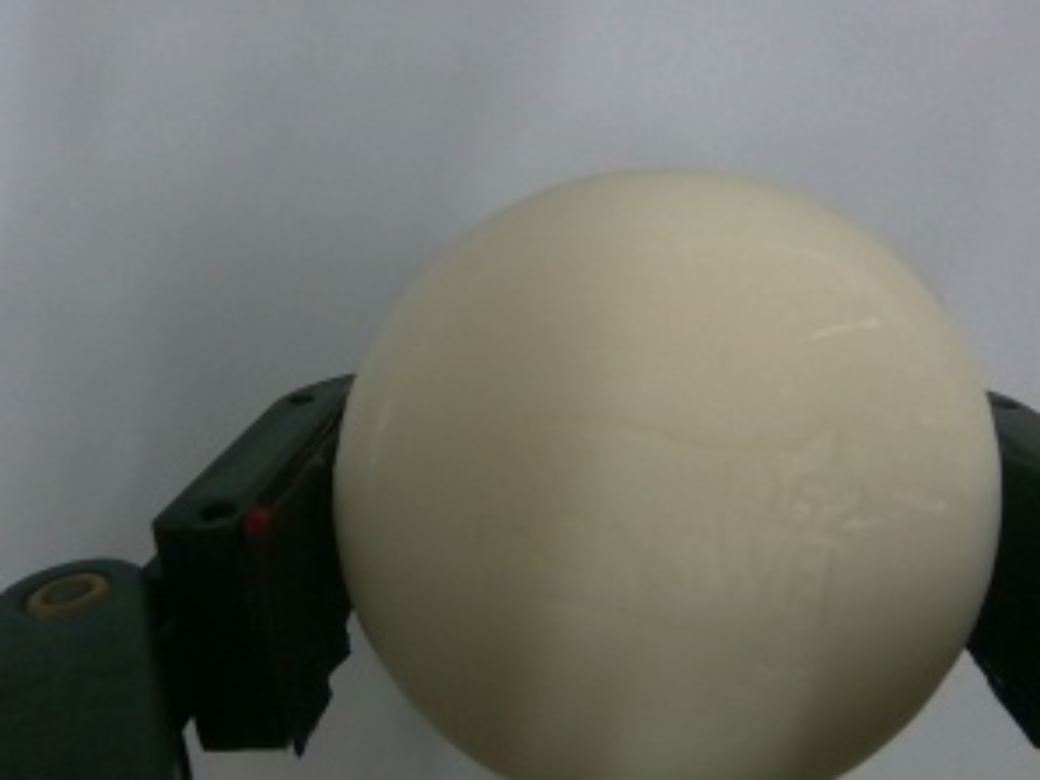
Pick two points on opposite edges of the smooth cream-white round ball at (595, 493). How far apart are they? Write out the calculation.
Physical size ~ 6.4 cm
Opposite edges: (337, 493), (996, 493)
Size in the image = 996 - 337 = 659 px
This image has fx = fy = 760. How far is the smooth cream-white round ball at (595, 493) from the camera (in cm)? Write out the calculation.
Depth = focal length * physical size / size in the image = 760 * 6.4 / 659 = 7.4 cm
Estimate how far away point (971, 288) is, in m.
0.12
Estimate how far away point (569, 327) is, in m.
0.07
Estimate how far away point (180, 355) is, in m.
0.12
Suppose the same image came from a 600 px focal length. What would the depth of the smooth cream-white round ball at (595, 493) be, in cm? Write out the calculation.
Depth = focal length * physical size / size in the image = 600 * 6.4 / 659 = 5.8 cm
